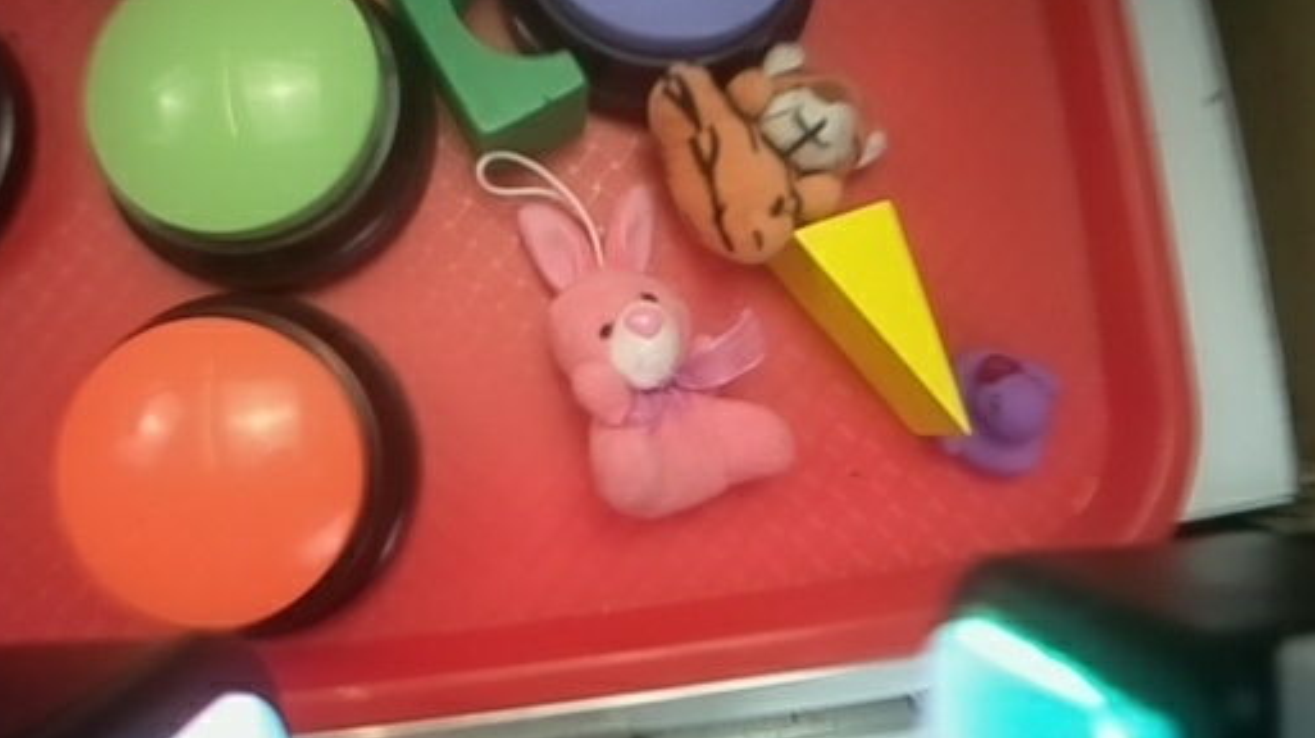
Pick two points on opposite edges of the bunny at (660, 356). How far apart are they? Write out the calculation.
Actual size ≈ 7.7 cm
Edge pixels: (613, 211), (707, 498)
Apparent size = √((707 - 613)² + (498 - 211)²) = 302 px
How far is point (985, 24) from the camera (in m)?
0.241
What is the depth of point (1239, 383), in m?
0.247
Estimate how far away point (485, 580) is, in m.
0.222
